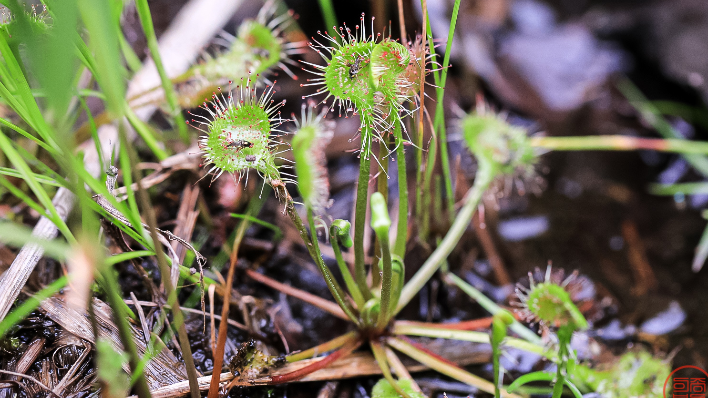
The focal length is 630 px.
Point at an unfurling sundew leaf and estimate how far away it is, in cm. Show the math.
Position in the image: (241, 56)
Opposite edges: (179, 97), (291, 21)
Size in pixels = √((291 − 179)² + (97 − 21)²) = 135 px
Physical size ≈ 2.2 cm
Depth = focal length × physical size / size in pixels = 630 × 2.2 / 135 = 10.3 cm
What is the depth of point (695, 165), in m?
0.120
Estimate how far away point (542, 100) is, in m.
0.130
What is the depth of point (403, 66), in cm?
7.8
